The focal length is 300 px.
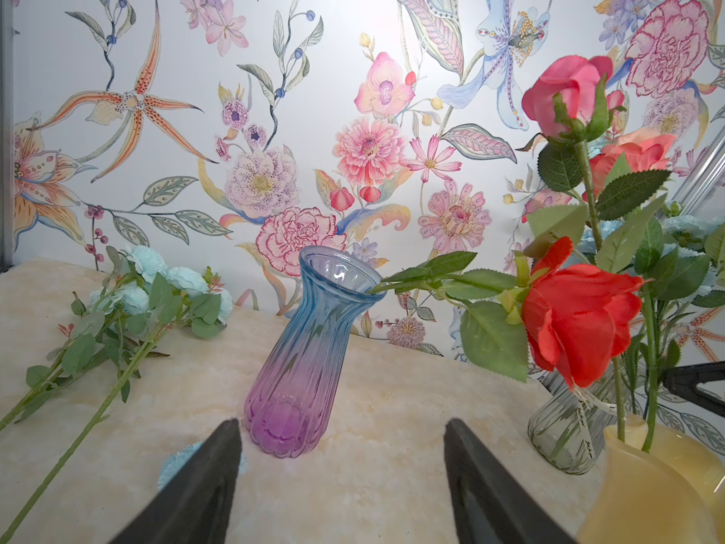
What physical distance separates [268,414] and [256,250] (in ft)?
0.939

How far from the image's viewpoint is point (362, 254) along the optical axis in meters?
0.587

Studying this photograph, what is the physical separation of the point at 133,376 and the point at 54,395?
70 mm

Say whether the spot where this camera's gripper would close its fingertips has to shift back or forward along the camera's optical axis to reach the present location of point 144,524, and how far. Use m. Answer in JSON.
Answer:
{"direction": "back", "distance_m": 0.039}

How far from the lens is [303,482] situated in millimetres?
342

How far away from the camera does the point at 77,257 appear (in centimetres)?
46.9

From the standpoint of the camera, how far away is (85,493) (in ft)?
0.820

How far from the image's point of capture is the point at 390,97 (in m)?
0.493

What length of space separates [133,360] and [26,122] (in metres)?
0.369

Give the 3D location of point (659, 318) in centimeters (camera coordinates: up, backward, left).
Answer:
(-4.0, -29.7, -26.9)

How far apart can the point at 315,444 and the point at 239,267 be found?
314mm

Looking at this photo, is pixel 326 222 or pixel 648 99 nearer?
pixel 326 222

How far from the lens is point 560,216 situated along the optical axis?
185 millimetres

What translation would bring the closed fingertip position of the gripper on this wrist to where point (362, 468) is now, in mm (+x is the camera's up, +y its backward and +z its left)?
(-182, -292, -4)

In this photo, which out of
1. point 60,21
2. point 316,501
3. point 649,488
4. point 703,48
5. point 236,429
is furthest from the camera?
point 703,48

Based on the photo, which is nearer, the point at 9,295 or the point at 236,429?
the point at 236,429

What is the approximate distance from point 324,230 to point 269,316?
187 mm

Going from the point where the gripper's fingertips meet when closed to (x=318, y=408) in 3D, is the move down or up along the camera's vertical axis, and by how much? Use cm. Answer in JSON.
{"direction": "down", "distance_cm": 9.3}

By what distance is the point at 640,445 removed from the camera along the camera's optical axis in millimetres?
249

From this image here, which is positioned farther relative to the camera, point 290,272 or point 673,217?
point 673,217

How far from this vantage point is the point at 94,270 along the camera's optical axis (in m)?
0.481

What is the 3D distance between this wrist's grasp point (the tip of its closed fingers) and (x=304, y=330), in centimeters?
22.6

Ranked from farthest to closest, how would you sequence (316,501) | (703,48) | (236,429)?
(703,48) → (316,501) → (236,429)

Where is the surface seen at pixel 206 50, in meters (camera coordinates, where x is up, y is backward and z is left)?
(0.295, -0.412, 0.223)

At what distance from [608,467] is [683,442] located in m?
0.089

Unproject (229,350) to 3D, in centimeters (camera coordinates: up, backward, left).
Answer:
(-11.2, -45.9, 20.6)

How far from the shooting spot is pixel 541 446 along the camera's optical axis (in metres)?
0.560
